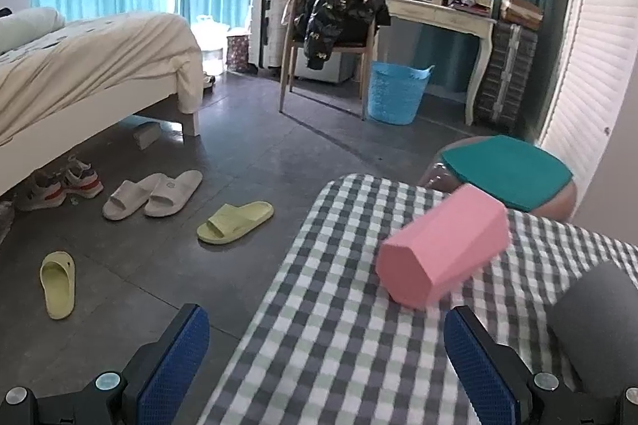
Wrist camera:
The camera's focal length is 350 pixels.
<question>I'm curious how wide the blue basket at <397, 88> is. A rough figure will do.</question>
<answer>12 inches</answer>
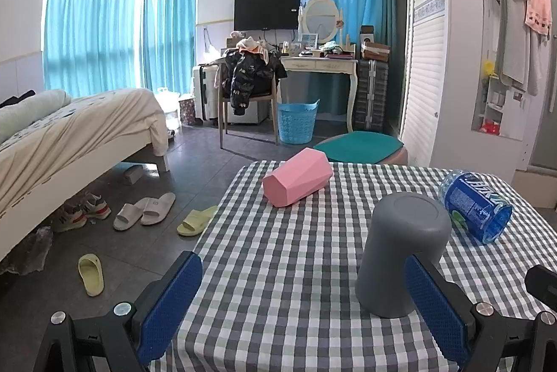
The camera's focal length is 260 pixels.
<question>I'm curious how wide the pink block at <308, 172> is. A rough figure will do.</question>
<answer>2 inches</answer>
